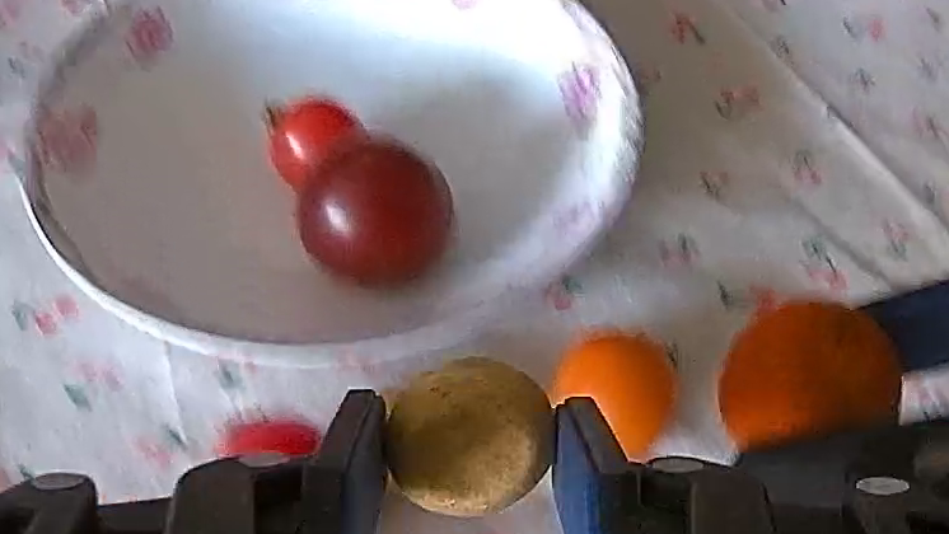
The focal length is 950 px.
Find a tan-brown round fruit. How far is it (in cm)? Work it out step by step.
Location: (467, 436)
Edge pixels: (466, 358), (473, 516)
Span in the image = sqrt((473 - 466)^2 + (516 - 358)^2) = 158 px
Actual span: about 2.6 cm
Depth = focal length * actual span / span in the image = 950 * 2.6 / 158 = 15.6 cm
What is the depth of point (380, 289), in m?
0.257
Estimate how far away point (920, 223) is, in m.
0.287
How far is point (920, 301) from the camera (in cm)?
16.4
